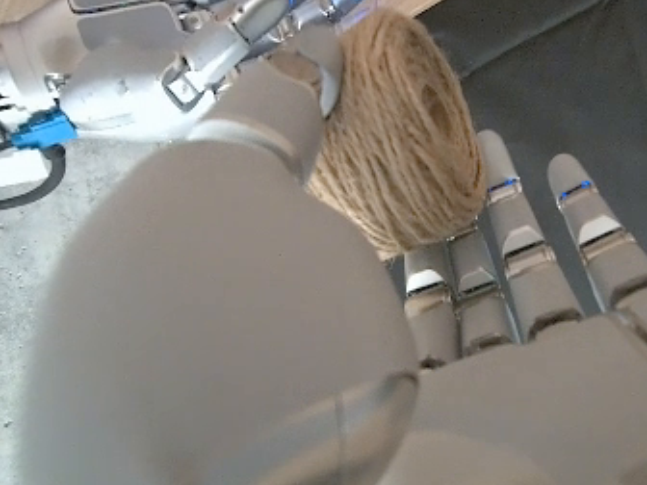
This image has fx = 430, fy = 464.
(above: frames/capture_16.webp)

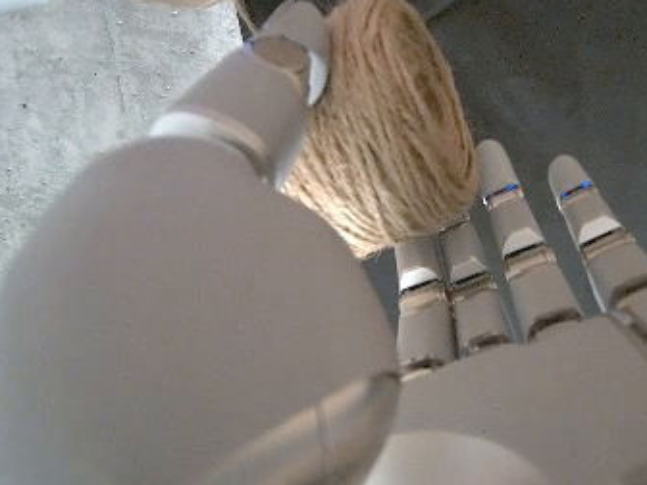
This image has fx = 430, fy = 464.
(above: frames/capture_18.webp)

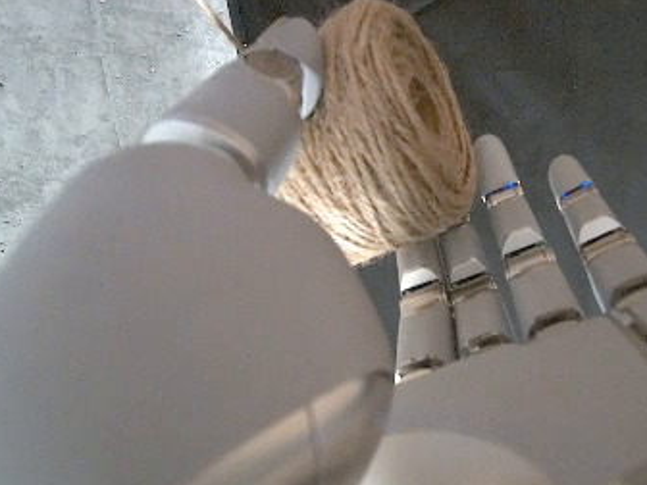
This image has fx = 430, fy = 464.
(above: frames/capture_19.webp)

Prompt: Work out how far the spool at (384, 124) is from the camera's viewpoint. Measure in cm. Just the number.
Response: 11.3

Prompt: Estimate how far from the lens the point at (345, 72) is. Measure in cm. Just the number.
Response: 11.8

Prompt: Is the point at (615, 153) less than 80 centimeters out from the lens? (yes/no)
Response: Yes.

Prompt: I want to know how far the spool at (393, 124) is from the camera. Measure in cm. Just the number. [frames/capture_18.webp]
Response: 11.6

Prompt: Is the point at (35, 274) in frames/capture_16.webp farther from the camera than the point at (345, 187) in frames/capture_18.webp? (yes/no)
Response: Yes.

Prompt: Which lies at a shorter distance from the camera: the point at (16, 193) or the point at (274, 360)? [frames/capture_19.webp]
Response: point at (274, 360)

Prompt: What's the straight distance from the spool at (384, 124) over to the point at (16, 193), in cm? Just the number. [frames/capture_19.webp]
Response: 71.9

